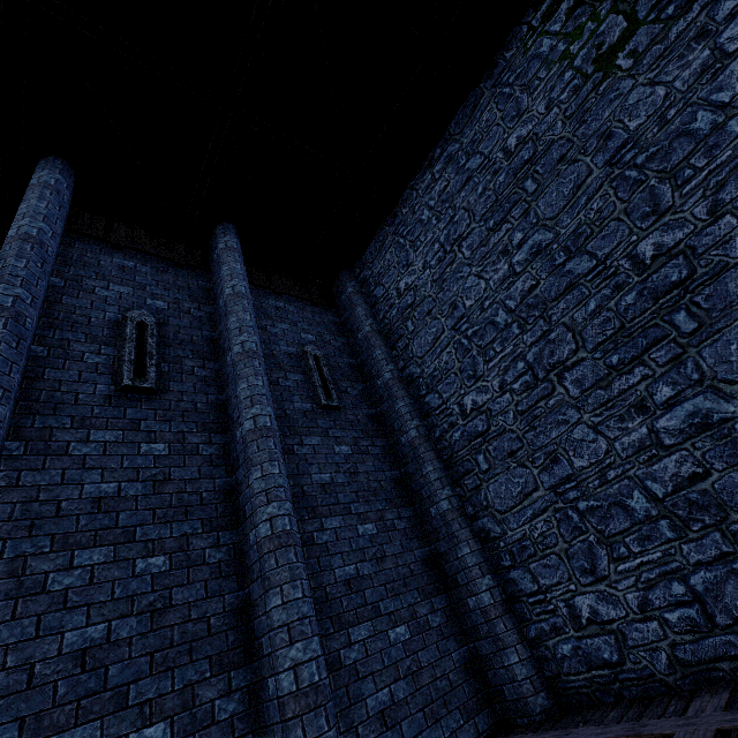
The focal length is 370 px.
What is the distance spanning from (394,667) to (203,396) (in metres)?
4.85

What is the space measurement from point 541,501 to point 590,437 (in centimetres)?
123

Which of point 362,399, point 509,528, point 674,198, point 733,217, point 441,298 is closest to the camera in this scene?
point 733,217

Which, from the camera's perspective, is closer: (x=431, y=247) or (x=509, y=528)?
(x=509, y=528)

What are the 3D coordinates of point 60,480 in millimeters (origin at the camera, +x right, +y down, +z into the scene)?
(-3559, 1284, 4258)

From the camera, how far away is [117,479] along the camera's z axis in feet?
15.1

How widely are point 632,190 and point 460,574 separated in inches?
254

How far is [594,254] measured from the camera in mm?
5547

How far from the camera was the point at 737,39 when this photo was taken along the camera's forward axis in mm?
4594

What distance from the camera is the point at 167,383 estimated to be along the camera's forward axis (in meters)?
5.85

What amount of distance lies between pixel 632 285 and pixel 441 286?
353 cm

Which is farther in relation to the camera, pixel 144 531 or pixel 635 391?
pixel 635 391

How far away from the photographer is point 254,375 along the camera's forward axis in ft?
19.2

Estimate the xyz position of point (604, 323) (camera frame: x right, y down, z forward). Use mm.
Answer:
(3390, -655, 5305)

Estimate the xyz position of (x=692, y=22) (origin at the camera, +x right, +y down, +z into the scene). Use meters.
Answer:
(4.37, -4.68, 4.99)

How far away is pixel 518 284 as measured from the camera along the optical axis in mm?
6461

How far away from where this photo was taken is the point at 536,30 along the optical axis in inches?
272

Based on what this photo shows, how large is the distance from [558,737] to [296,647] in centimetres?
317

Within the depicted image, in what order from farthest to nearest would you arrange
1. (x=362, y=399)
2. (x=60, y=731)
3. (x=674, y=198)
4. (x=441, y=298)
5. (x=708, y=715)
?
(x=362, y=399) > (x=441, y=298) > (x=674, y=198) > (x=708, y=715) > (x=60, y=731)

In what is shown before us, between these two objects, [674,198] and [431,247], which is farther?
[431,247]

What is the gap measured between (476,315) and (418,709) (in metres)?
6.09

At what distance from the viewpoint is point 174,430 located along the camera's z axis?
5.41 m

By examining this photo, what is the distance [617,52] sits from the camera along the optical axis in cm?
570
